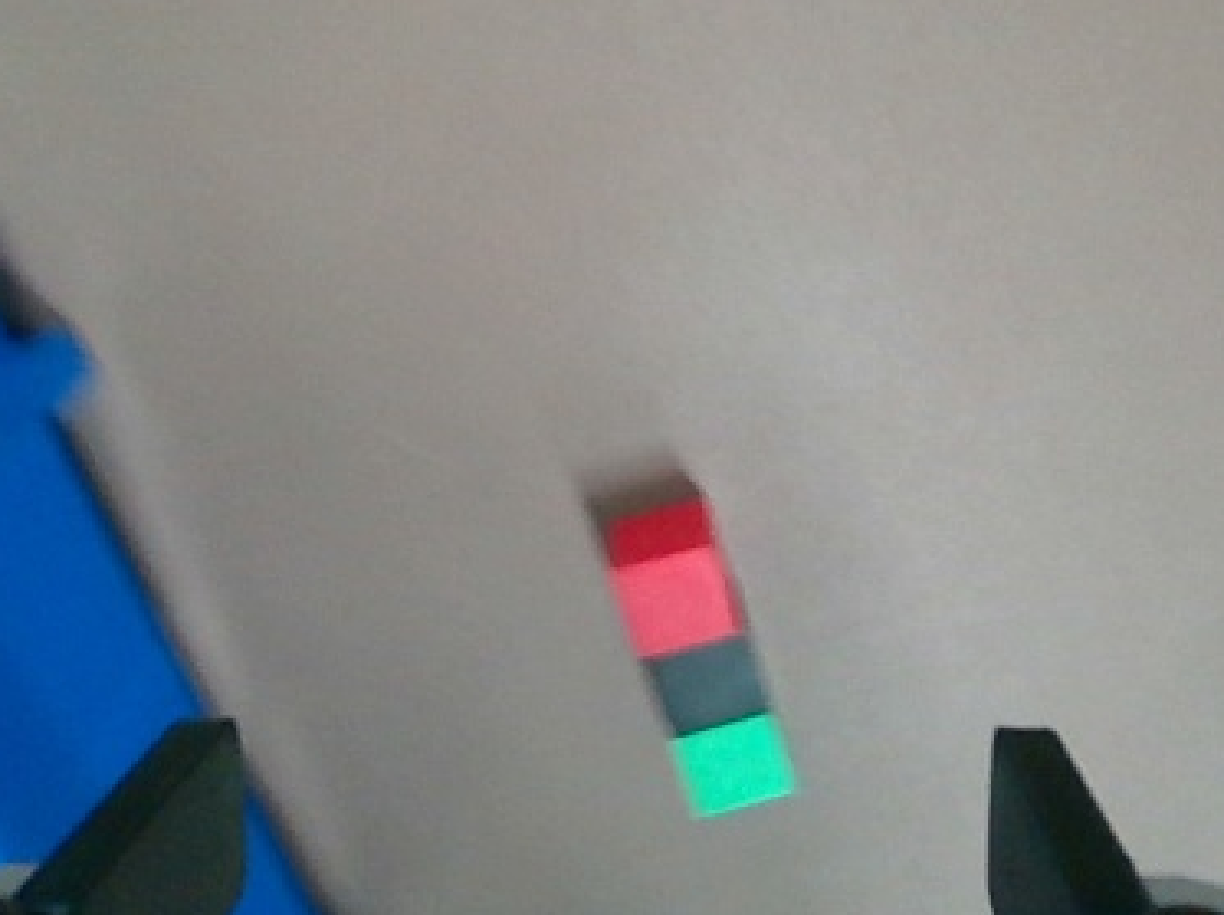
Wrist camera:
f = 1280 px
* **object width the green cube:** 4cm
